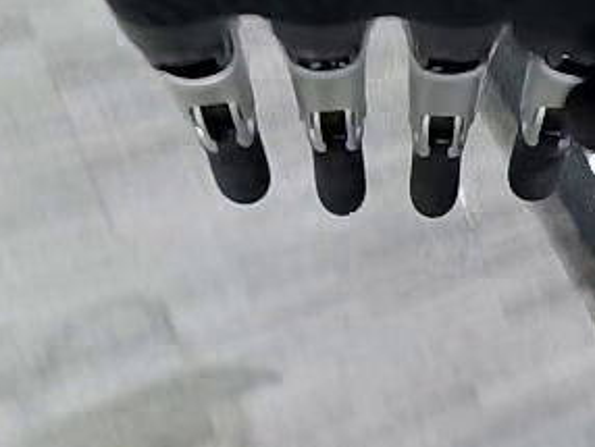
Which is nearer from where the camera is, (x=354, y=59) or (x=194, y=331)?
(x=354, y=59)

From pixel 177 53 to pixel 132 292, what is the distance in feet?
1.806

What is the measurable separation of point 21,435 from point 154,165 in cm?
29.1

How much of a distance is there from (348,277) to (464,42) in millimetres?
541

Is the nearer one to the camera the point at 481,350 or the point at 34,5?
the point at 481,350

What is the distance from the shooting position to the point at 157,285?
26.12 inches

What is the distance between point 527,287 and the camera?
0.648 meters

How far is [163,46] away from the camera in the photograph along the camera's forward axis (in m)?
0.133

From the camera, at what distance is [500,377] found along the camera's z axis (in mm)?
603

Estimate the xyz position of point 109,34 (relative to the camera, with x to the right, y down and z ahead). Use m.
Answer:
(-0.195, -0.197, 0.812)

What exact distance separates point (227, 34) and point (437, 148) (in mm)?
62

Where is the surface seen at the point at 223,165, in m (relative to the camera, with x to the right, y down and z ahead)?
(-0.020, -0.015, 0.198)

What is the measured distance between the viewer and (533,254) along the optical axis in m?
0.667

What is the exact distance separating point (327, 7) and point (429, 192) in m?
0.100

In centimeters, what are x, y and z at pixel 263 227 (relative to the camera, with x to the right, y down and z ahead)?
(-3.3, 0.6, 69.1)

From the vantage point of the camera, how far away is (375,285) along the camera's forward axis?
0.655m

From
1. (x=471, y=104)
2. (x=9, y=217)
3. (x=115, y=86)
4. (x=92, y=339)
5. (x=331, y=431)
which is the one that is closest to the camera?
(x=471, y=104)

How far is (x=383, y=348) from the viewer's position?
62.2 centimetres

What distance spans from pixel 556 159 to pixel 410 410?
46.2cm

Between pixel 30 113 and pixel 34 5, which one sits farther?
pixel 34 5

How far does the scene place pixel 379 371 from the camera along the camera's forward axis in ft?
2.007

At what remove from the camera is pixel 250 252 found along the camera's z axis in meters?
0.678

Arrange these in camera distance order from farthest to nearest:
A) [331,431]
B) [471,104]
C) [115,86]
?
[115,86]
[331,431]
[471,104]
